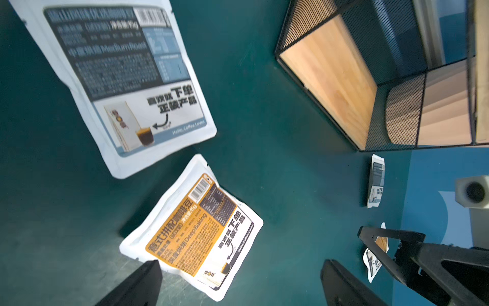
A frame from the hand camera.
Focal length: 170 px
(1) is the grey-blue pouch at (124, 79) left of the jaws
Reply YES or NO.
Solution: YES
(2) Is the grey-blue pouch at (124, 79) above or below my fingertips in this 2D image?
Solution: above
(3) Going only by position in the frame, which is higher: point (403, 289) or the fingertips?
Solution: the fingertips
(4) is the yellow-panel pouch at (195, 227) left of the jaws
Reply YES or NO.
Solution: YES
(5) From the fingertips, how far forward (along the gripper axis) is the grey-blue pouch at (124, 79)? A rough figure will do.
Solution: approx. 8 centimeters
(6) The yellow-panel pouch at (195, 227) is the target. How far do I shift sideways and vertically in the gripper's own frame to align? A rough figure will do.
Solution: 4 centimeters left; 4 centimeters down
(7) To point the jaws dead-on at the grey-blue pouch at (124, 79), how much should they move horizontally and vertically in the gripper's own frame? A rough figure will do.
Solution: 9 centimeters left; 8 centimeters up
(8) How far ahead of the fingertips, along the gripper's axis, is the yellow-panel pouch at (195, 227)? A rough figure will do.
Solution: approx. 6 centimeters
